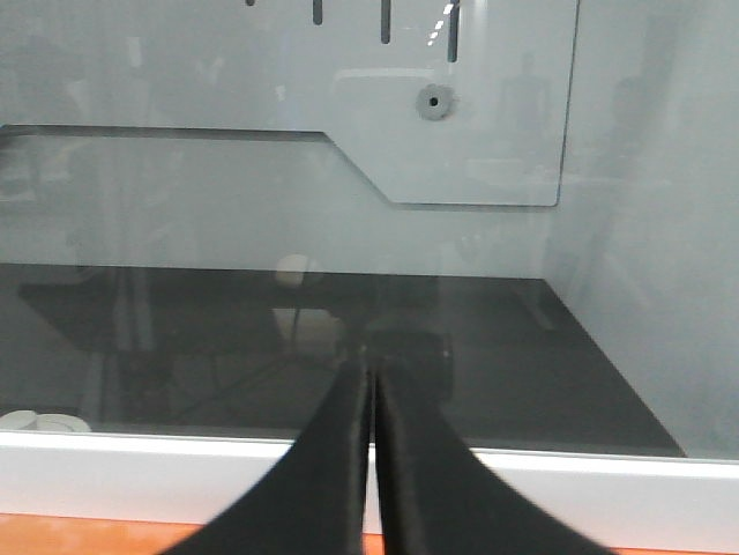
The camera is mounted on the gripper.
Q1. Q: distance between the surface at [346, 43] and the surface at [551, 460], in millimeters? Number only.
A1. 760

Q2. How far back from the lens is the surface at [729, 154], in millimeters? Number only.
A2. 551

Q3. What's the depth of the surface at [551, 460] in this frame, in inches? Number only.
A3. 9

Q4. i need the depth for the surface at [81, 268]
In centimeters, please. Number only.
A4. 100

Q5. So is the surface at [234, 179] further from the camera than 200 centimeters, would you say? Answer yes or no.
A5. No.

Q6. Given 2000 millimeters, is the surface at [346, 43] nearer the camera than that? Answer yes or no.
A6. Yes.

